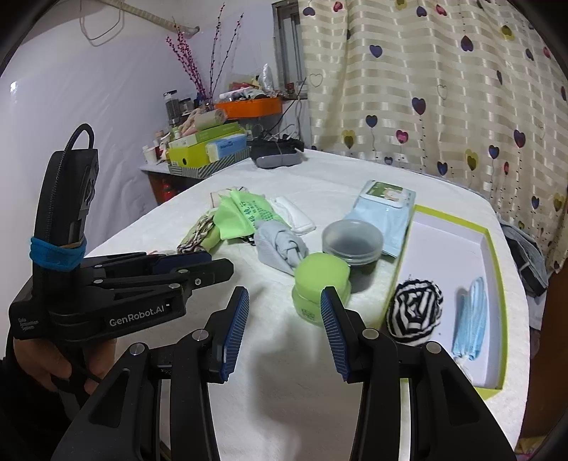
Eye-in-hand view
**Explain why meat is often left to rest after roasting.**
Resting lets the juices settle back through the meat, so less runs out when it is carved.

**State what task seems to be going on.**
Sorting cloth items into a tray

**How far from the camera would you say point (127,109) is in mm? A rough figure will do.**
799 mm

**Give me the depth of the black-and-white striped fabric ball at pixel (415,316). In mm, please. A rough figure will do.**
166 mm

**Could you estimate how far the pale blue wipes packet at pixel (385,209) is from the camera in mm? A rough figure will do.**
261 mm

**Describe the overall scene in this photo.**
A black gripper device, held by a person's hand at the left, reaches over a white table with assorted items on it, including cloths, a green container and a white tray with a lime-green rim. Behind the table are a cluttered side surface with colourful boxes and a pale curtain patterned with hearts.

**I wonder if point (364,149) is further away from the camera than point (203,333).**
yes

